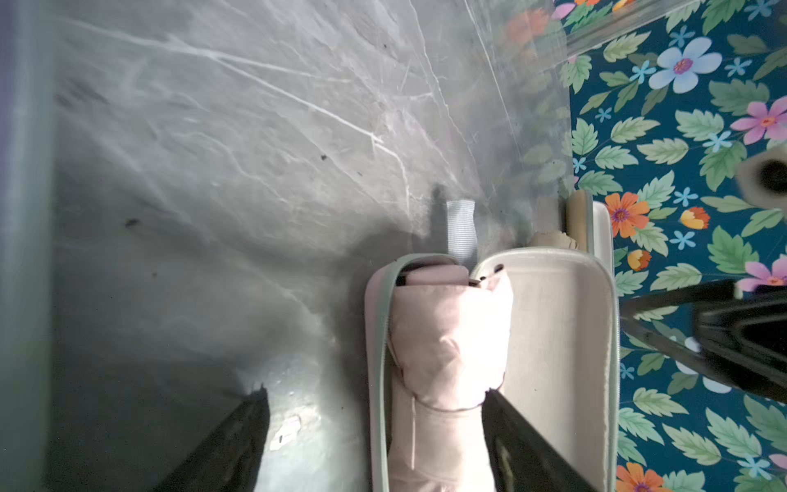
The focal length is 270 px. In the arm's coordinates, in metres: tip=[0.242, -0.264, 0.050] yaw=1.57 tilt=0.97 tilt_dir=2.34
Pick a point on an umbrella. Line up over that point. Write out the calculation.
Umbrella: pixel (451, 340)
Spot straight below the gripper: (318, 379)
Gap right in the picture ≈ 0.032 m
Gap up in the picture ≈ 0.017 m
Picture right, in the arm's axes = (cos(yaw), sin(yaw)) = (cos(1.57), sin(1.57)) = (0.001, 1.000)
Picture up, in the arm's axes = (-sin(yaw), cos(yaw)) = (-1.000, 0.001)
Move = gap right · picture right + gap up · picture up = 0.032 · (0.001, 1.000) + 0.017 · (-1.000, 0.001) = (-0.017, 0.032) m
Target = tip + move = (0.242, -0.264) + (-0.017, 0.032) = (0.225, -0.232) m
Length of the move = √((-0.017)² + 0.032²) = 0.036 m
Lined up before moving (within 0.02 m)? 0.036 ≥ 0.02, so no
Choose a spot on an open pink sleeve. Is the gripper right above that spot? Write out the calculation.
Open pink sleeve: pixel (377, 340)
Spot straight below the gripper: (318, 379)
Gap right in the picture ≈ 0.013 m
Gap up in the picture ≈ 0.016 m
Picture right, in the arm's axes = (cos(yaw), sin(yaw)) = (cos(1.57), sin(1.57)) = (0.001, 1.000)
Picture up, in the arm's axes = (-sin(yaw), cos(yaw)) = (-1.000, 0.001)
Move = gap right · picture right + gap up · picture up = 0.013 · (0.001, 1.000) + 0.016 · (-1.000, 0.001) = (-0.016, 0.013) m
Target = tip + move = (0.242, -0.264) + (-0.016, 0.013) = (0.226, -0.251) m
Length of the move = √((-0.016)² + 0.013²) = 0.021 m
Lined up (within 0.02 m)? 0.021 ≥ 0.02, so no
